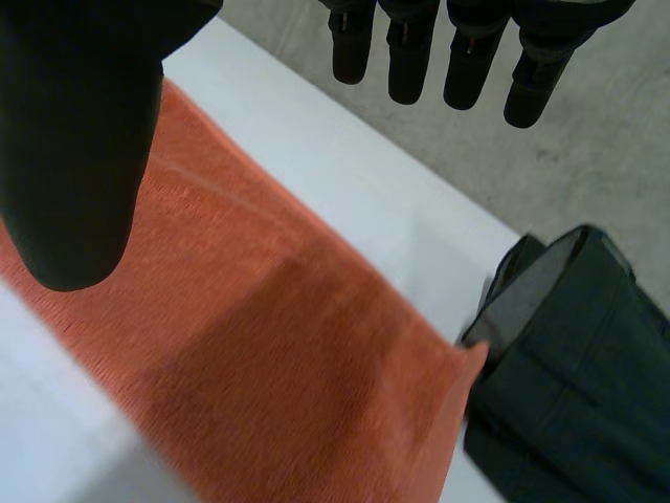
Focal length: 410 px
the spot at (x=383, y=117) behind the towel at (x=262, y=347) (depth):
0.391 metres
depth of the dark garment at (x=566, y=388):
0.243 metres
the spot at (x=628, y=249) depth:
0.543 metres
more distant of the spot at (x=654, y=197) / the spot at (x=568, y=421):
The spot at (x=654, y=197)
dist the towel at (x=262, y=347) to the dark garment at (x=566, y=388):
0.181 metres
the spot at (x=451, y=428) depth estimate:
0.234 metres
